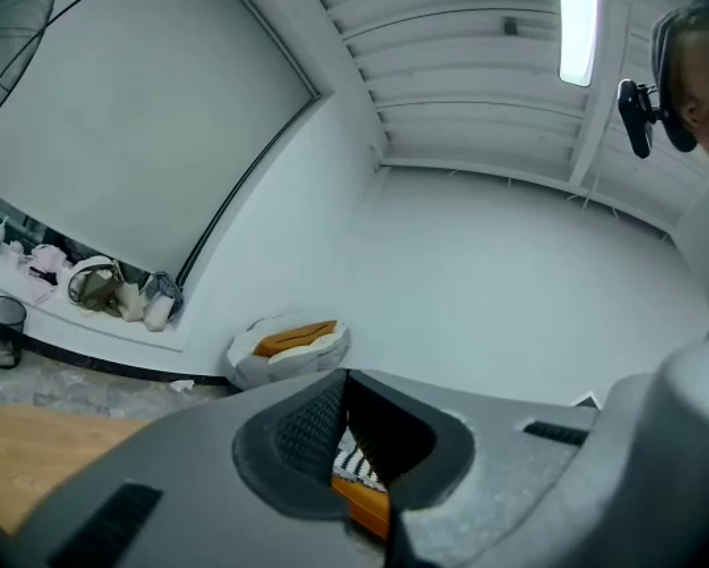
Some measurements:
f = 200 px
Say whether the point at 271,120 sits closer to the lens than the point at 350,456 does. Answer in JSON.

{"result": false}

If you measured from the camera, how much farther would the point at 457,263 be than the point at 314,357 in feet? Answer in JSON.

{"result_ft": 1.4}

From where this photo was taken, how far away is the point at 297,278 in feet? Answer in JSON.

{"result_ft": 5.4}

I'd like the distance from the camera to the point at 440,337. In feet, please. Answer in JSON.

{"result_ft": 4.5}

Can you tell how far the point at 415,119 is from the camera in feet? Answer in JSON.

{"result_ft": 5.0}

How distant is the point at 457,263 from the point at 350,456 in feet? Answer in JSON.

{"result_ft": 4.8}

